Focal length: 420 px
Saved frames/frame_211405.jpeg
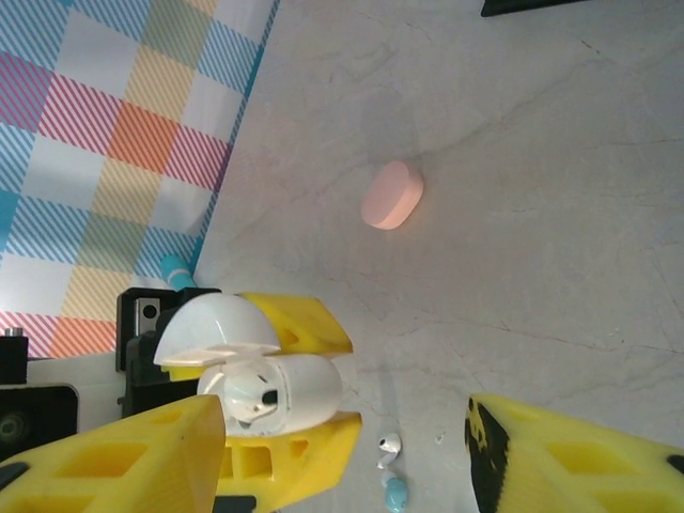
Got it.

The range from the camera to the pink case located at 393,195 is 34.5 centimetres.
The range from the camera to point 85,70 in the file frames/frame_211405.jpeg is 58.8 centimetres.
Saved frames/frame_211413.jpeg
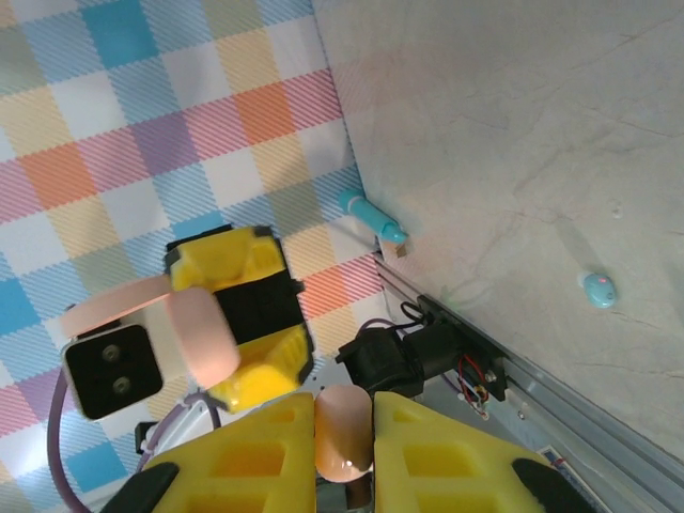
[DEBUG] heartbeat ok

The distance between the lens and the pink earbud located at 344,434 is 8.6 centimetres.
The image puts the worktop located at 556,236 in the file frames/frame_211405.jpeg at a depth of 26.2 centimetres.
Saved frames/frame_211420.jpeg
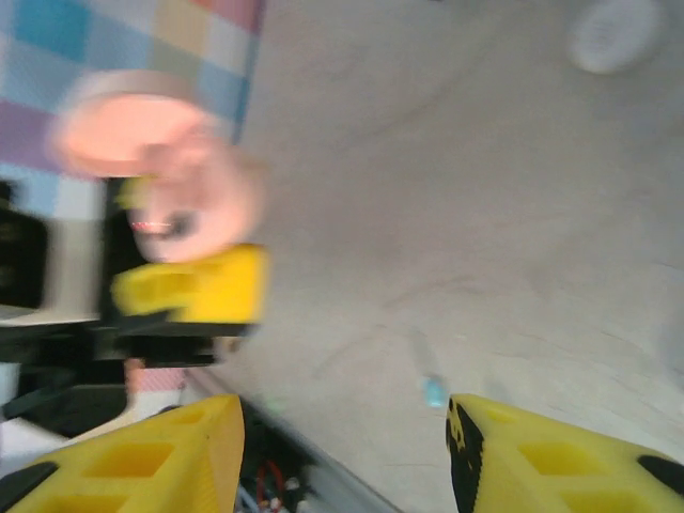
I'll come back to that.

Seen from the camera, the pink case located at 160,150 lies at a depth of 15.1 centimetres.
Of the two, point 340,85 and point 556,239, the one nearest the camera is point 556,239.
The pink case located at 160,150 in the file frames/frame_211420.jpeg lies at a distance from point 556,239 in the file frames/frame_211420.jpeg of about 26.3 centimetres.
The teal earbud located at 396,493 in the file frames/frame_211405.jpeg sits 30.0 centimetres from the camera.
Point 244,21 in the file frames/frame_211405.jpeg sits 69.6 centimetres from the camera.
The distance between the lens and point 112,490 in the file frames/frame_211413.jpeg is 81.9 centimetres.
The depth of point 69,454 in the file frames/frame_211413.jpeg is 78.5 centimetres.
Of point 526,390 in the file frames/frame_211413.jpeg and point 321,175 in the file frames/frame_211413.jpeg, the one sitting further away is point 321,175 in the file frames/frame_211413.jpeg.
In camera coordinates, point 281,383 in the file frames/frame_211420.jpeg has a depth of 53.4 centimetres.
